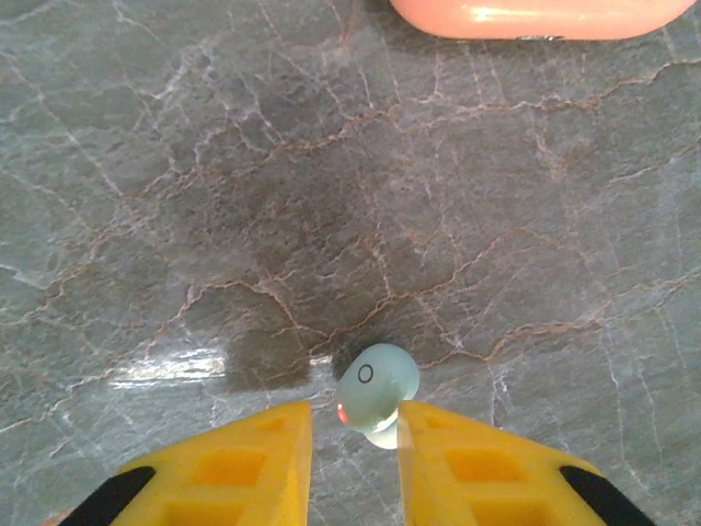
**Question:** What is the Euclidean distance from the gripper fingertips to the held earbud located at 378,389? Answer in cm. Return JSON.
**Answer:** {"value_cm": 0.9}

